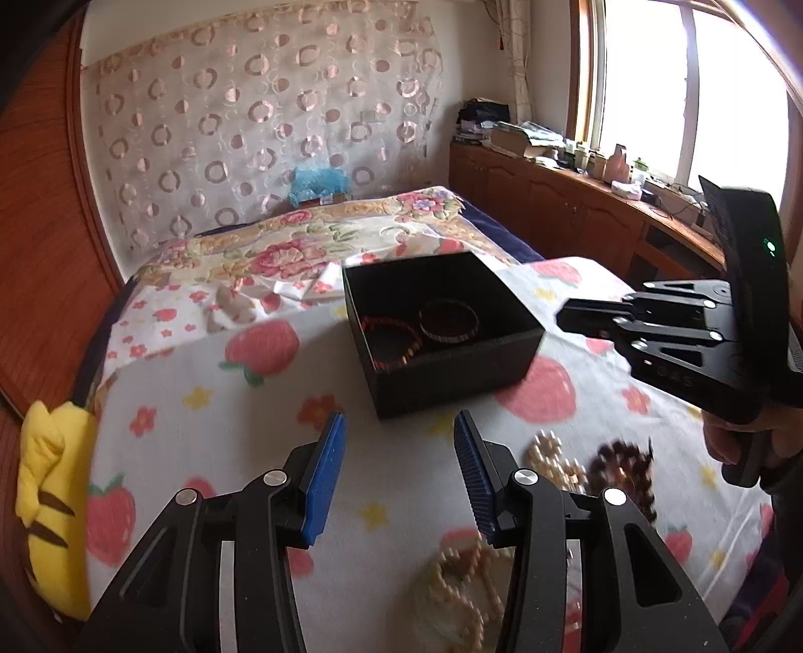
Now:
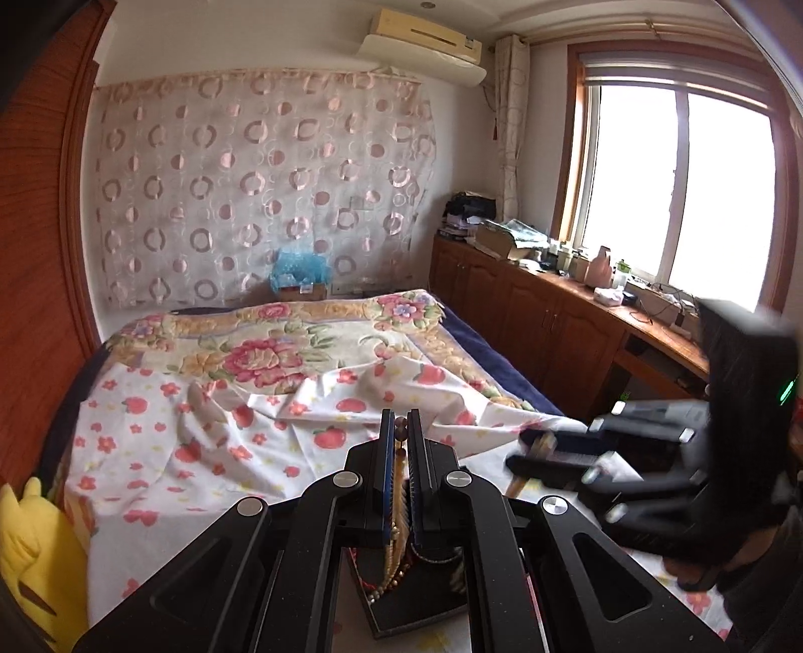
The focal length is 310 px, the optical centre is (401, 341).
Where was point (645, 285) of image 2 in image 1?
[664, 185]
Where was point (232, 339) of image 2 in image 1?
[256, 246]
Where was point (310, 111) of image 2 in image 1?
[308, 39]
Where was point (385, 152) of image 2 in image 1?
[390, 67]
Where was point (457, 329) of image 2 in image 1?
[477, 218]
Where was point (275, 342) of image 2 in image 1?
[299, 242]
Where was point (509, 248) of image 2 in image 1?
[525, 147]
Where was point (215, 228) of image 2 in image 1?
[229, 158]
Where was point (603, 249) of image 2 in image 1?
[618, 147]
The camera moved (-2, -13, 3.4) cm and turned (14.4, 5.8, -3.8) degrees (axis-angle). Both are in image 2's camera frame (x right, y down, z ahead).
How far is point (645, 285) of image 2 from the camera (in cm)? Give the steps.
Same point in image 1: (664, 185)
Lens distortion: too large to triangulate
Depth: about 123.8 cm
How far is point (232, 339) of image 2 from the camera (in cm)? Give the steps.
Same point in image 1: (256, 246)
Lens distortion: too large to triangulate
Depth: about 102.0 cm
